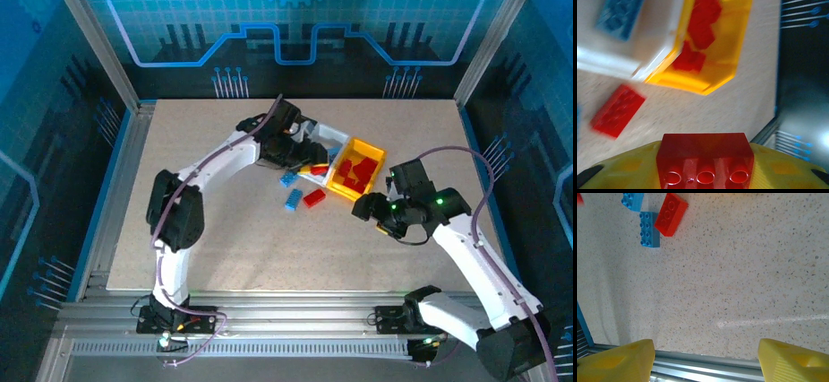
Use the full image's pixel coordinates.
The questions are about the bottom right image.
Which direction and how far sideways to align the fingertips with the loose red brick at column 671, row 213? Left by 56 millimetres
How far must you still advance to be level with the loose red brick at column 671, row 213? 209 millimetres
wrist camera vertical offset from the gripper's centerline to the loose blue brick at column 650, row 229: Up by 46 millimetres
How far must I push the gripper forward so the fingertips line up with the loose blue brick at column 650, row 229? 235 millimetres
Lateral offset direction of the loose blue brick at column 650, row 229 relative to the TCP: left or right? Left
